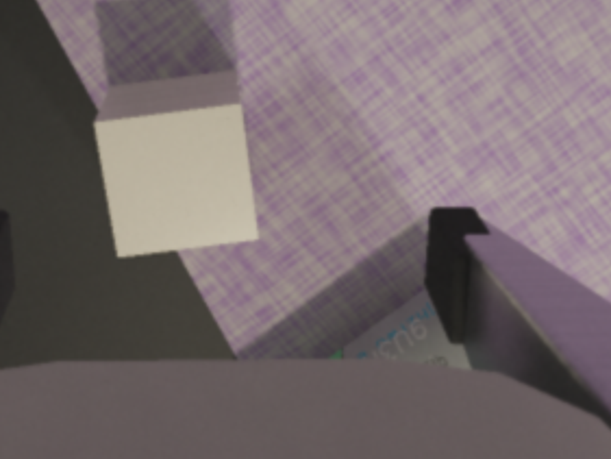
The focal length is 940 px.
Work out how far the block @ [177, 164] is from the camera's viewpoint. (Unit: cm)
Roughly 19.7 cm.
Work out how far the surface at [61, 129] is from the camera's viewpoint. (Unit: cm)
Roughly 22.3 cm.
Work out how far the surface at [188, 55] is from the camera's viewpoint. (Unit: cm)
Roughly 22.0 cm.
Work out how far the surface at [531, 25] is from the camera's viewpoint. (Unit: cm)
Roughly 22.5 cm.
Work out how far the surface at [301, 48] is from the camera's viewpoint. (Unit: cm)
Roughly 22.2 cm.
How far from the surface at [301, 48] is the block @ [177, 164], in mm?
Roughly 46 mm.
